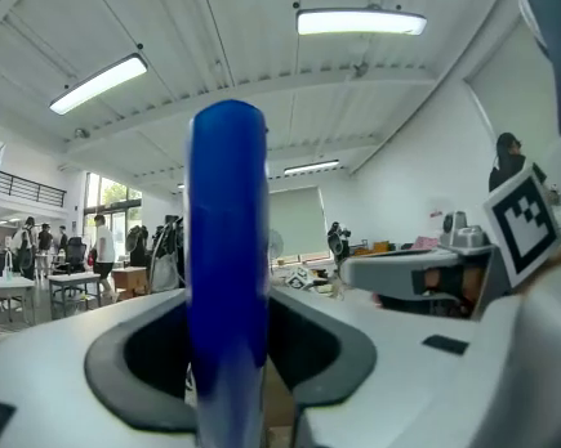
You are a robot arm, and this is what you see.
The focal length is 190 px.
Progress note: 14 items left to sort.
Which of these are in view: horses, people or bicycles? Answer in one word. People
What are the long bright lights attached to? The ceiling
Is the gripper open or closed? Closed around an object
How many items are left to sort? 14 items
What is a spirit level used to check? Whether a surface is level
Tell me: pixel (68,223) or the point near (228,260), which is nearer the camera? the point near (228,260)
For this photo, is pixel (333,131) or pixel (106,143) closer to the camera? pixel (106,143)
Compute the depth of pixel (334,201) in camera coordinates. 5.38 metres
